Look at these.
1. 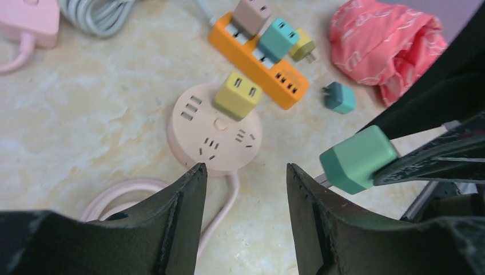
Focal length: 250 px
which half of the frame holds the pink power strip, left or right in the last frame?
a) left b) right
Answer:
a
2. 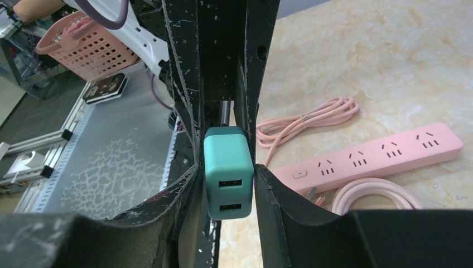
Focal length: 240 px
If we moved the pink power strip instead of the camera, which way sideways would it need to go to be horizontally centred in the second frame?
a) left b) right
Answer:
a
